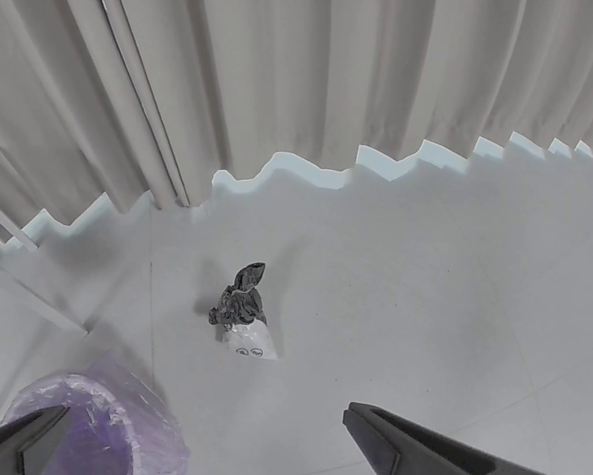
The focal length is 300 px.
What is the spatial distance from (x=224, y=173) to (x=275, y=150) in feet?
0.531

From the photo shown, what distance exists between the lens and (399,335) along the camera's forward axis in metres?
0.605

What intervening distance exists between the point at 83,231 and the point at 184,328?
449 mm

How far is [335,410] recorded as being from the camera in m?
0.509

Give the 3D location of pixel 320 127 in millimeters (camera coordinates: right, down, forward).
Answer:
(67, -268, 734)

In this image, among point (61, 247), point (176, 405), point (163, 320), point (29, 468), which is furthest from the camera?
point (61, 247)

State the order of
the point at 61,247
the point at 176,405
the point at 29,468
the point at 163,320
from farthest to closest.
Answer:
the point at 61,247 → the point at 163,320 → the point at 176,405 → the point at 29,468

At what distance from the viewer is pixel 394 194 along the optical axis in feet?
2.733

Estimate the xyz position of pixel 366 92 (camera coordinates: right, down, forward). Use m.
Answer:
(0.168, -0.317, 0.652)

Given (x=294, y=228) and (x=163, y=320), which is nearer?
(x=163, y=320)

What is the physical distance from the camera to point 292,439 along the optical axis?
1.547 ft

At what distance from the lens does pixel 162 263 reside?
0.659 metres

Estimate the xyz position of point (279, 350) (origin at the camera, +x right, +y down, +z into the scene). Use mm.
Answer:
(-26, 222, 567)

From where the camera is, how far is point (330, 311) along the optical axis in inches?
24.58

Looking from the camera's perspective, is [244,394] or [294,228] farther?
[294,228]

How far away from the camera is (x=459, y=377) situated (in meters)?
0.559

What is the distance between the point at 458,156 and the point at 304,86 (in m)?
0.582

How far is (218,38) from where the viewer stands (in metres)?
0.495

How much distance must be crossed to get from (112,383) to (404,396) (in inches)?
20.32

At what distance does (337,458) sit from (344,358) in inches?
7.29

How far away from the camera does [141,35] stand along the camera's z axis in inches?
15.60

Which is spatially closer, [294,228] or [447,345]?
[447,345]

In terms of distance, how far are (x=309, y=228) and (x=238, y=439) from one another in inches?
19.50
